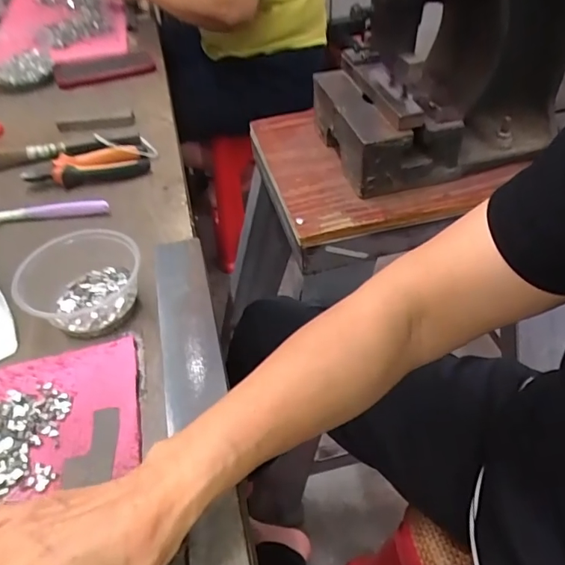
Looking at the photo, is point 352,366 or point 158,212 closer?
point 352,366

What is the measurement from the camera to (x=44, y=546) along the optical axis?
234 mm

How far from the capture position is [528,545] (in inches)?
12.94

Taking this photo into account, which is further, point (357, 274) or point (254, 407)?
point (357, 274)

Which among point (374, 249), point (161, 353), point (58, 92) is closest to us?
point (161, 353)

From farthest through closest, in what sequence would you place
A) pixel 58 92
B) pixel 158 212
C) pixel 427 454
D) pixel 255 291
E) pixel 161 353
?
pixel 255 291 > pixel 58 92 > pixel 158 212 > pixel 427 454 > pixel 161 353

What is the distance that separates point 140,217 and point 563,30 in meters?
0.54

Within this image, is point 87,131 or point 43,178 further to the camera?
point 87,131

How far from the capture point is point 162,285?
1.522ft

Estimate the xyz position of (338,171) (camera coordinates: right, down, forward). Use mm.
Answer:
(76, -152, 651)

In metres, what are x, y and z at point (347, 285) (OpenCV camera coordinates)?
(0.086, 0.003, 0.633)

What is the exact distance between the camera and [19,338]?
430 mm

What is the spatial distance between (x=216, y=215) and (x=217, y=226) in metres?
0.04

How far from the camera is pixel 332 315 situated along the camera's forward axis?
345 mm

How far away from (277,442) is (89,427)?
15.0 cm

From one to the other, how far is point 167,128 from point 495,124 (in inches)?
17.86

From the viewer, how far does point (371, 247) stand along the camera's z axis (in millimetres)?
600

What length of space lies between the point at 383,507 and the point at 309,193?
694mm

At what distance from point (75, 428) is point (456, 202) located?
491mm

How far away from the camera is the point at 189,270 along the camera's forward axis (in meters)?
0.47

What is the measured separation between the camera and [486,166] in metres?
0.62

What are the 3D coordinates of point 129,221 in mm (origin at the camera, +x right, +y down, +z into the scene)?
(-172, -68, 534)

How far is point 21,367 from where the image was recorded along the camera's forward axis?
39.5cm
